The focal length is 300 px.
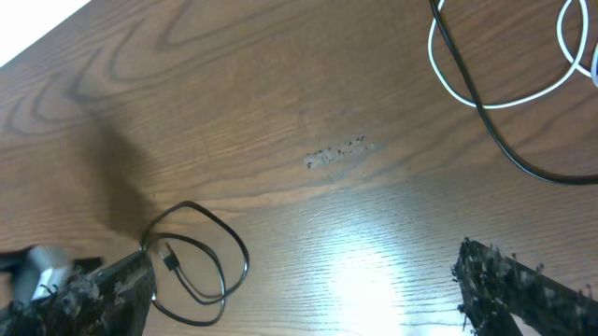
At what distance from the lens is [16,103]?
53.2cm

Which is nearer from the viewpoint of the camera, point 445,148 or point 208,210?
point 445,148

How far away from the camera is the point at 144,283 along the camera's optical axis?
90 millimetres

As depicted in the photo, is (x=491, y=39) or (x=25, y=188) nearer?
(x=491, y=39)

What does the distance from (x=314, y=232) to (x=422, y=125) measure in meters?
0.172

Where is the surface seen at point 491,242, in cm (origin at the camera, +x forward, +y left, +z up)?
(29.7, -19.3, -7.5)

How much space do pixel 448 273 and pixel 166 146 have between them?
386 mm

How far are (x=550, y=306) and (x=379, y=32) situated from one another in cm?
29.4

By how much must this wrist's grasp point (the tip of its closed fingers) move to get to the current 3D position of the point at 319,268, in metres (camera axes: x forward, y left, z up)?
(0.276, -0.028, -0.090)

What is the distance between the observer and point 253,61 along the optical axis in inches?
14.05

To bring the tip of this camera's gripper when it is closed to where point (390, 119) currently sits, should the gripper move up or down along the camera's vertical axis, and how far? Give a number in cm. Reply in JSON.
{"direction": "up", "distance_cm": 8.3}

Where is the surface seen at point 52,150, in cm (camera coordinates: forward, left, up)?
(51.9, 42.1, 2.8)

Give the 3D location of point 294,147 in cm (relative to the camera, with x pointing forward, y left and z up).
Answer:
(35.6, 0.2, 2.3)

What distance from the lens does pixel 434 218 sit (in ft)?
1.028

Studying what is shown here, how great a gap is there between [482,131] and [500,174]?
0.044 meters

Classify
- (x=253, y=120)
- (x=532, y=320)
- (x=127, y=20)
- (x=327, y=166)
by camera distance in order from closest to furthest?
(x=532, y=320)
(x=327, y=166)
(x=253, y=120)
(x=127, y=20)

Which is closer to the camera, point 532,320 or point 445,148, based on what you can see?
point 532,320

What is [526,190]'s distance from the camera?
27.9 centimetres

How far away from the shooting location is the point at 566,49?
0.252m

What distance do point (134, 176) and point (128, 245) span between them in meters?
0.120

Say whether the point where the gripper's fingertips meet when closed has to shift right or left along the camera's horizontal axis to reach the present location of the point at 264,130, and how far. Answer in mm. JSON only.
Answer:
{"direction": "left", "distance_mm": 38}

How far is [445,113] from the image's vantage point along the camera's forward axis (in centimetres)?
29.4

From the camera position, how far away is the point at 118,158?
46.5 centimetres

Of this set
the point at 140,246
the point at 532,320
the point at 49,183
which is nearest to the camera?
the point at 532,320

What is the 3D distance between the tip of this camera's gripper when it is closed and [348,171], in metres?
0.252

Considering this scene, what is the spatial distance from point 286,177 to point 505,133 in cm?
22.8

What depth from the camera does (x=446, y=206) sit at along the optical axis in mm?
307
